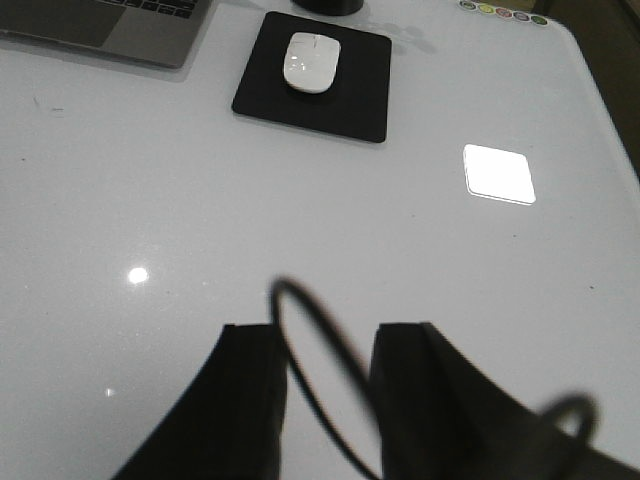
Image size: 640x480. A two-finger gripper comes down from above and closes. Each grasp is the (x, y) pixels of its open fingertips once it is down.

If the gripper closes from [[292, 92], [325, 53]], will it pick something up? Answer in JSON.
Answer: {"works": false, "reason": "too_narrow"}

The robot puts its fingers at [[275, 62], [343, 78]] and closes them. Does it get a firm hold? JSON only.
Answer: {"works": true}

